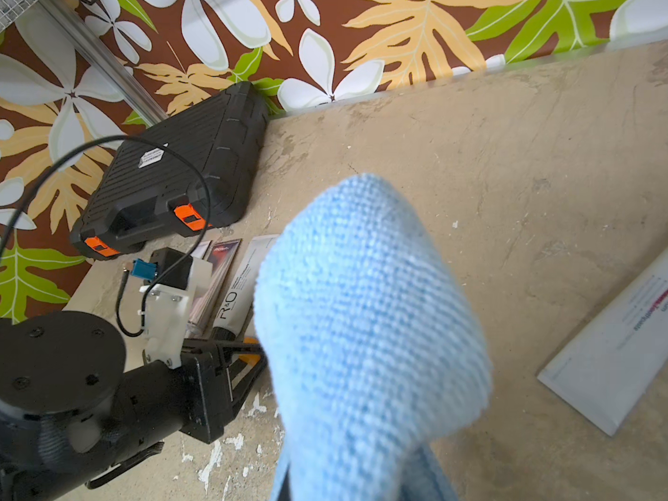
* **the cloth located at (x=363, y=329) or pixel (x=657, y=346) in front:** The cloth located at (x=363, y=329).
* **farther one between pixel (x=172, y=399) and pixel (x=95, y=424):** Pixel (x=172, y=399).
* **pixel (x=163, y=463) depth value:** 0.34 m.
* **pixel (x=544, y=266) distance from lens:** 0.29 m.
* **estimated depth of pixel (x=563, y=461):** 0.22 m.
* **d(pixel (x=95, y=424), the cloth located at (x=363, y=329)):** 0.19 m.
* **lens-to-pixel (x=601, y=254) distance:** 0.27 m.
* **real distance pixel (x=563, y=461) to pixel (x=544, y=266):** 0.14 m.
